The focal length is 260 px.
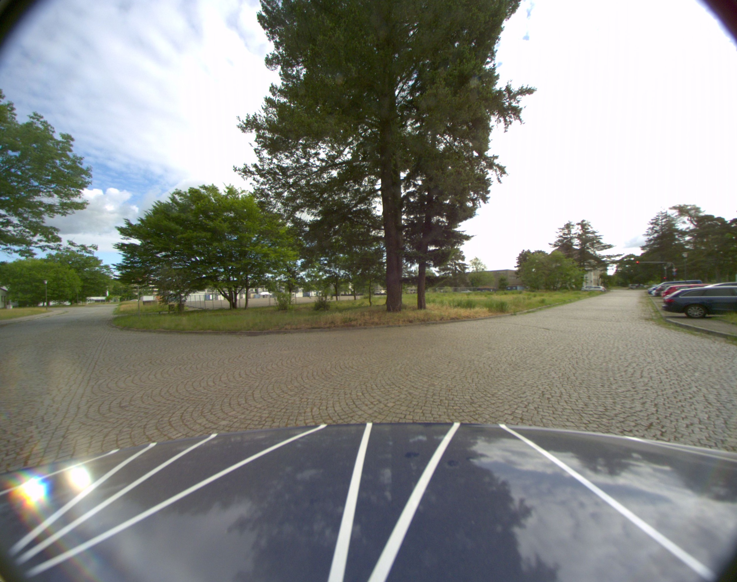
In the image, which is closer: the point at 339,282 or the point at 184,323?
the point at 184,323

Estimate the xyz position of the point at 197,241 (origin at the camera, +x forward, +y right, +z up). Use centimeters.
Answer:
(1973, -1316, 400)

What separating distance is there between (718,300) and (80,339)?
28.9 meters

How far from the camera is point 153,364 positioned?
265 inches

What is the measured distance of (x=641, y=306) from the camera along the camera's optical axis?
20.4m

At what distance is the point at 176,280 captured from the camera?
1849cm

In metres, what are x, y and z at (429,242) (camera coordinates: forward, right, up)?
(14.33, 3.30, 2.83)

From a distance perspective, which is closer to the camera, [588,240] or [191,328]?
[191,328]

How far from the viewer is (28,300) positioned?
71823 mm

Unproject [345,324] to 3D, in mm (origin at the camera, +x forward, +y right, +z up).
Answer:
(12239, -1139, -1423)

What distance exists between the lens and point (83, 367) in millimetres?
6636

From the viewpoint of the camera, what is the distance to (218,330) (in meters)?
12.1

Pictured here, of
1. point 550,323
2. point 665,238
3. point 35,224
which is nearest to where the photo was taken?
point 550,323

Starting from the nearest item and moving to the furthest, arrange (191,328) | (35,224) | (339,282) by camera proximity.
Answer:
(191,328)
(35,224)
(339,282)

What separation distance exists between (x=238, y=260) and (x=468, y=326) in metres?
21.6

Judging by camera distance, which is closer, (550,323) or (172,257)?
(550,323)

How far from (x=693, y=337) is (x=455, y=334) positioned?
7731mm

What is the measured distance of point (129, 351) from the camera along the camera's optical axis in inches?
338

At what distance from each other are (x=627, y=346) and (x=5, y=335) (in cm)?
2683

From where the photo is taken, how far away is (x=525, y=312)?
1779cm

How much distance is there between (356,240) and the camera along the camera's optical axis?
17.4 meters

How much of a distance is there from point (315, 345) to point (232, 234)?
2178 centimetres

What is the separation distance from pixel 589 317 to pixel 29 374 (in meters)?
22.1
